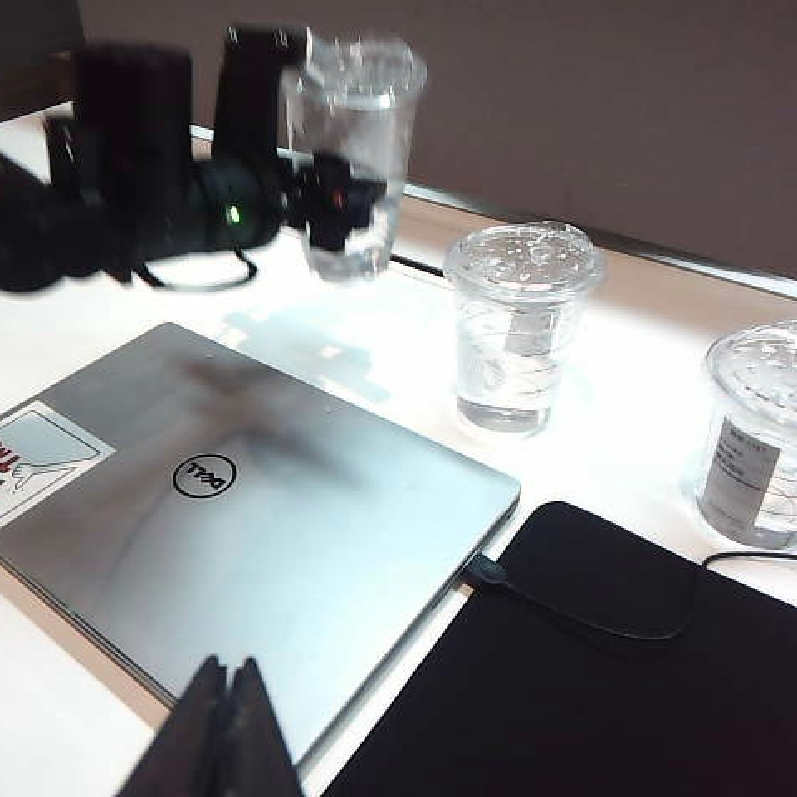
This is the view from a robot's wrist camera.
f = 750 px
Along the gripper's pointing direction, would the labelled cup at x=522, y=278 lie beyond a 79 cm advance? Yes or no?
no
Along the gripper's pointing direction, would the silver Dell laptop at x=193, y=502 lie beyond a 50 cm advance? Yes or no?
no
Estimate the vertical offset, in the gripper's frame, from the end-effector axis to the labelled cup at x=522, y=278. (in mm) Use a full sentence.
In the tool frame, the vertical correction needed to align with the labelled cup at x=522, y=278 is 95 mm down.
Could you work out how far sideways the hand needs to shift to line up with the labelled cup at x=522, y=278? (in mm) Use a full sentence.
Centering the tool tip on the labelled cup at x=522, y=278 calls for a sideways translation of 132 mm right.
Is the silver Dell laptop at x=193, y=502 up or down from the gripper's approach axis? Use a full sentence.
In gripper coordinates, the vertical direction toward the silver Dell laptop at x=193, y=502 is down.
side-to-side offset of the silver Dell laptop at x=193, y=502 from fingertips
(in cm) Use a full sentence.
The sideways correction needed to align the end effector with the silver Dell laptop at x=193, y=502 is 6.5 cm left.
